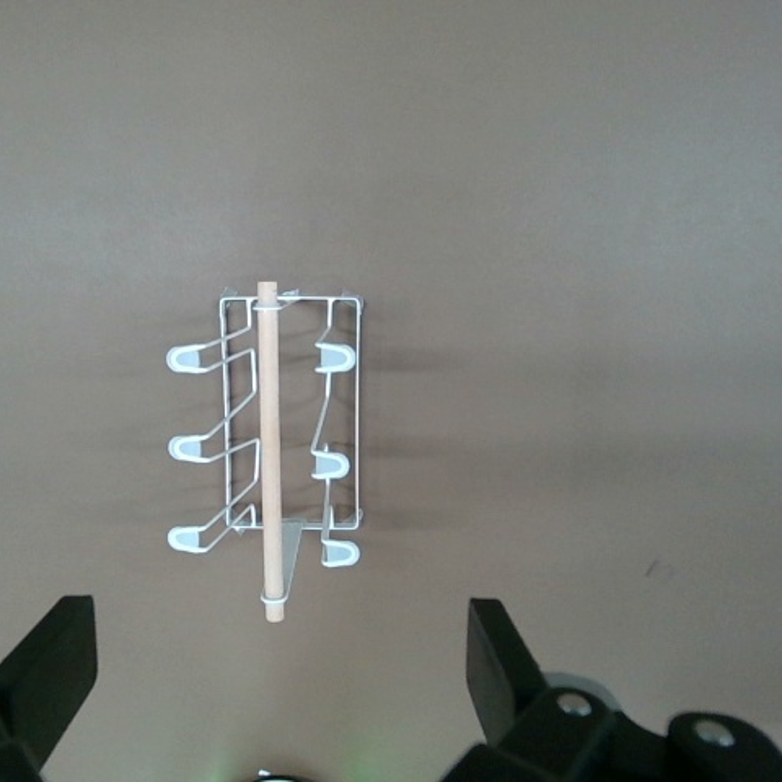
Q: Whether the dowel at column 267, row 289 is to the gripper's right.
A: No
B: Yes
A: A
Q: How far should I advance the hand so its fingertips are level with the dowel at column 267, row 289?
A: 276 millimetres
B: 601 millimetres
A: A
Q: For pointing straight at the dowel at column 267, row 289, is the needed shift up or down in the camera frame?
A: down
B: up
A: B
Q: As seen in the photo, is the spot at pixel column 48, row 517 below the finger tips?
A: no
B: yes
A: A
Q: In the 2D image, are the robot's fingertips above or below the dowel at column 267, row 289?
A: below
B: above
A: A
